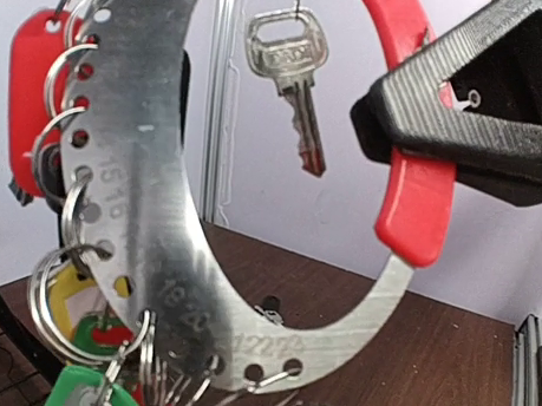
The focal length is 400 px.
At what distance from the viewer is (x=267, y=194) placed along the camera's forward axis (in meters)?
0.864

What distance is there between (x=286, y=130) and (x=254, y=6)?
0.283 m

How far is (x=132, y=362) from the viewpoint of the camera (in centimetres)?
7.2

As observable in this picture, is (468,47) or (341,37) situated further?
(341,37)

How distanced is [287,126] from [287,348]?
755mm

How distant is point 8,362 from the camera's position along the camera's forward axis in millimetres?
343

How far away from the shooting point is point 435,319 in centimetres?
58.5

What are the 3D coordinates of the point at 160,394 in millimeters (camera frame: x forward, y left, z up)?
(72, 22, -39)

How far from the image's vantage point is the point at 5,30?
1.439 feet

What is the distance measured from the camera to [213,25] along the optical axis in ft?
2.680

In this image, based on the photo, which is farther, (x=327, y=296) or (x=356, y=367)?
(x=327, y=296)

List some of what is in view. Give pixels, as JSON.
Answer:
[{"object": "keyring", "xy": [132, 136]}]

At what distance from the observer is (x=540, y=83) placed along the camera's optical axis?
0.098 meters

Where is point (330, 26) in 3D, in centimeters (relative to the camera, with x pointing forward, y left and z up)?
(71.2, -11.5, 34.0)

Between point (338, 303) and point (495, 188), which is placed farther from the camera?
point (338, 303)

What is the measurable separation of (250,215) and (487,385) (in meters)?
0.608

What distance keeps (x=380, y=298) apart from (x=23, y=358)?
1.416 ft

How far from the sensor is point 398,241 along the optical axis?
83 millimetres
